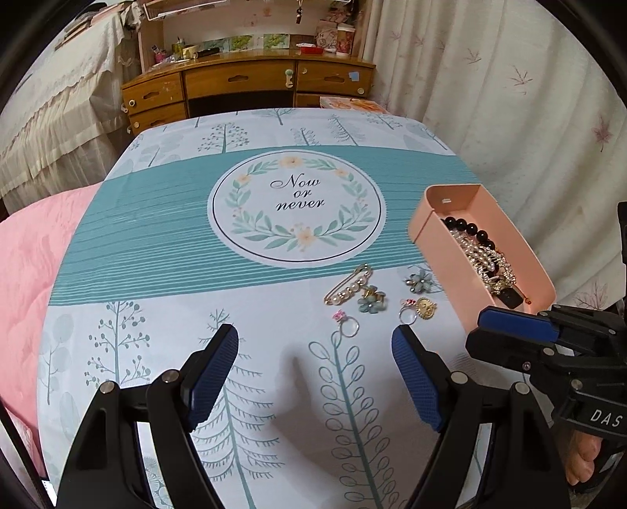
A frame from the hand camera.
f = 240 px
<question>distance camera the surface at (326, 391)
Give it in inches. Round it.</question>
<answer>6 inches</answer>
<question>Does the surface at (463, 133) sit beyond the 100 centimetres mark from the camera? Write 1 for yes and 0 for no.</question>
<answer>0</answer>
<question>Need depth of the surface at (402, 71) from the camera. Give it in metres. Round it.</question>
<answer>0.66 metres</answer>
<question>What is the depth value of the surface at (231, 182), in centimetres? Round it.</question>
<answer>27 centimetres</answer>
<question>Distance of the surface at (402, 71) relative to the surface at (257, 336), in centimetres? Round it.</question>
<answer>101 centimetres</answer>
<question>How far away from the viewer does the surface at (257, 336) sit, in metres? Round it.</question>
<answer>0.17 metres</answer>
